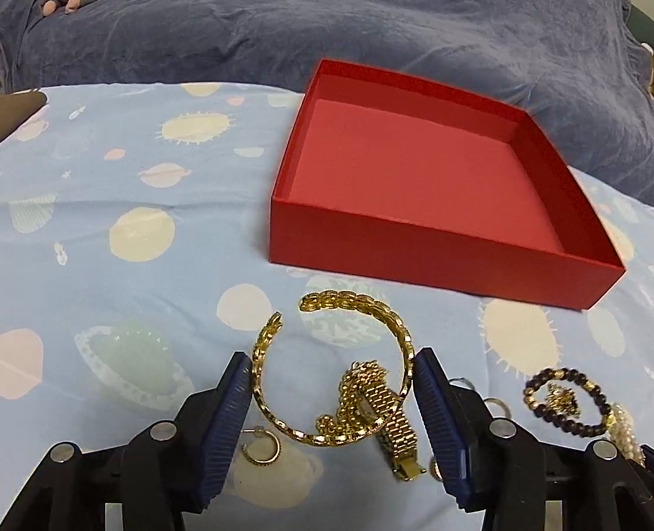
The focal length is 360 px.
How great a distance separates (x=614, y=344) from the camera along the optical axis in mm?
216

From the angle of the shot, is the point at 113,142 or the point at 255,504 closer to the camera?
the point at 255,504

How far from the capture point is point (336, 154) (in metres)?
0.30

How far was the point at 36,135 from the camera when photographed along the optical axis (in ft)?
0.88

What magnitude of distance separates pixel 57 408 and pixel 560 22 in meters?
1.53

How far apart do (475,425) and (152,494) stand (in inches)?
2.92

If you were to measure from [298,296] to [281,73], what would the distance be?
0.68 m

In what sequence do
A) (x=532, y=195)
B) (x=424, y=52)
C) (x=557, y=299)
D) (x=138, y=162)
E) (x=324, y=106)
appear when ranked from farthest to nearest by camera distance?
(x=424, y=52) > (x=324, y=106) > (x=532, y=195) > (x=138, y=162) > (x=557, y=299)

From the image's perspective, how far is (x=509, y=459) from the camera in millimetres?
62

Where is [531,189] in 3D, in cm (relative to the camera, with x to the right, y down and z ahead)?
(20.6, -7.8, 32.0)

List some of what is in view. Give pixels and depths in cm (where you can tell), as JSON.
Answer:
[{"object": "open gold bangle", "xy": [381, 313]}, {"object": "red box", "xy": [427, 239], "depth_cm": 18.9}, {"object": "gold watch", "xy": [374, 406]}]

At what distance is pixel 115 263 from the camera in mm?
195

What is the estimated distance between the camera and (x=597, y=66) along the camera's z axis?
2.779ft

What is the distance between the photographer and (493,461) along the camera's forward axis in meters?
0.07

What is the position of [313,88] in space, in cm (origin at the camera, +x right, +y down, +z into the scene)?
(-1.3, -16.3, 30.8)

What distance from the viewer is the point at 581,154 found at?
29.34 inches

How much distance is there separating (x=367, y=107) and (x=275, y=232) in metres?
0.24

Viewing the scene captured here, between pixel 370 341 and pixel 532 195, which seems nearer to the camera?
pixel 370 341
